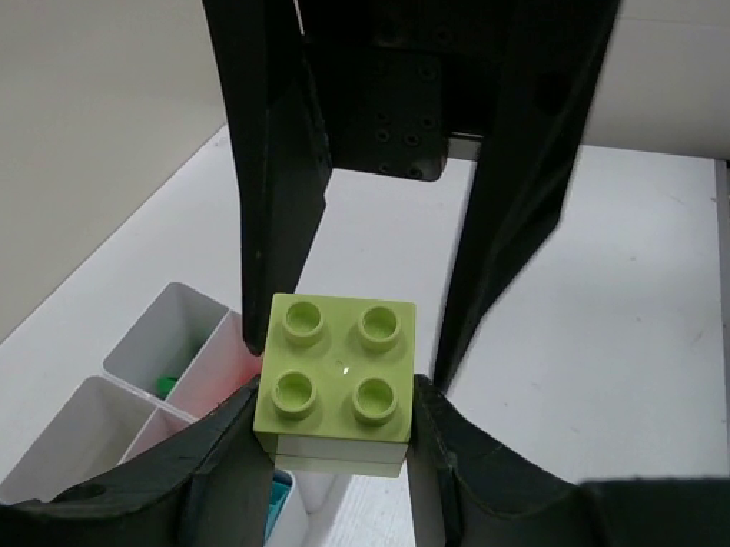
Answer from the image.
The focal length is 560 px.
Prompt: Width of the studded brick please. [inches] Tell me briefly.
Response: Around 1.2 in, I'd say.

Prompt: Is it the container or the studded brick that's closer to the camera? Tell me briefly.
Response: The studded brick is nearer the lens.

